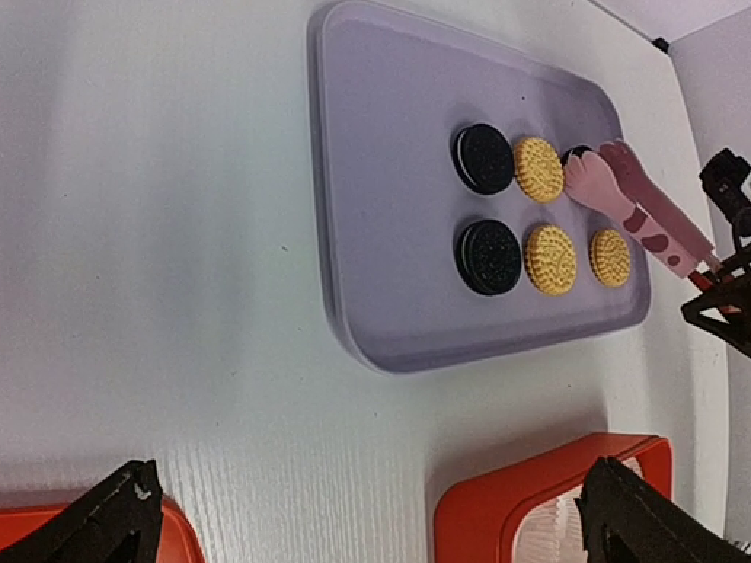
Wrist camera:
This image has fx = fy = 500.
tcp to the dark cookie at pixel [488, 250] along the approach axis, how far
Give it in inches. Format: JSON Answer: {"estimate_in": 7.9}
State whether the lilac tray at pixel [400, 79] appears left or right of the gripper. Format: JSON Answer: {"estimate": "right"}
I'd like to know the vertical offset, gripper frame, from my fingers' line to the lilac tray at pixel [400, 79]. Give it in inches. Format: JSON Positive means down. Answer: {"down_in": -2.1}
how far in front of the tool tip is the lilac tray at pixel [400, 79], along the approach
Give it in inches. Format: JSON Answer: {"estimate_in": 9.8}
